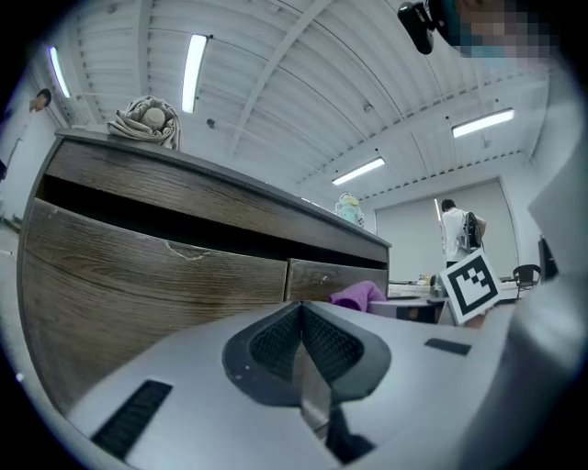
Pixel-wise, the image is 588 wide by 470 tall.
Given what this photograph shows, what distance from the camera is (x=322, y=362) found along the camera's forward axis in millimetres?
74

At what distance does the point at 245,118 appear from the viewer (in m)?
1.702

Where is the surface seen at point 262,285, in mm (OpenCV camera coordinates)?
(-42, 63, 166)

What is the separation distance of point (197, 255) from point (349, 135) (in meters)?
2.744

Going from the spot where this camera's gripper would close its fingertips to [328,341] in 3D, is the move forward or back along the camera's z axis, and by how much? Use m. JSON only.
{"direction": "back", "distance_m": 0.037}

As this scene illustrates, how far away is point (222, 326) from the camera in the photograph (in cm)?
6.8

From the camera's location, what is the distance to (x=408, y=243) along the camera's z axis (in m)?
2.912

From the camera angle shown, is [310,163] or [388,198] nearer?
[310,163]

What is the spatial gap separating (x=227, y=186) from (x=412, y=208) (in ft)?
13.767

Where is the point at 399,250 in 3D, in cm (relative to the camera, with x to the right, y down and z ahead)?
(262.3, 39.6, 306.7)

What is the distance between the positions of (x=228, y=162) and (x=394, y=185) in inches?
160.10

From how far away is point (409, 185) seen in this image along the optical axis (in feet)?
9.455

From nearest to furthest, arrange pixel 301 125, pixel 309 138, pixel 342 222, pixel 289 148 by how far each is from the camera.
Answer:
pixel 342 222, pixel 301 125, pixel 309 138, pixel 289 148

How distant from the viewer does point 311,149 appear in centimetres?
244.8

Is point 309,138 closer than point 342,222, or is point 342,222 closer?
point 342,222

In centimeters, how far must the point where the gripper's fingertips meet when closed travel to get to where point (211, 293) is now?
10.1

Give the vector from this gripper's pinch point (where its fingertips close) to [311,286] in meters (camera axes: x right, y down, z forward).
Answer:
(0.017, 0.030, 0.103)

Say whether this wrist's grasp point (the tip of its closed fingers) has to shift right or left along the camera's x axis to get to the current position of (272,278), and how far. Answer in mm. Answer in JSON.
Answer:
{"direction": "left", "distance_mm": 39}

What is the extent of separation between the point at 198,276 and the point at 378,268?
43.6 cm

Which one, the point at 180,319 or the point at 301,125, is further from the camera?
the point at 301,125

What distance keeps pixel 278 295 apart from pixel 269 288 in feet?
0.056

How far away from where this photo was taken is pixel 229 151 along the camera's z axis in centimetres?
242.8

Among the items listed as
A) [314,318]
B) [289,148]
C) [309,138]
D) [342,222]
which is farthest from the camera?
[289,148]

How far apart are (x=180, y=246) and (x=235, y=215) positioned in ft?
0.225

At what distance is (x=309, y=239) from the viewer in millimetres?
216

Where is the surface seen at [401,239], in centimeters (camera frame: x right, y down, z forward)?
(269.9, 11.4, 305.7)

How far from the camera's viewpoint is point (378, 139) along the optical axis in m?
1.855
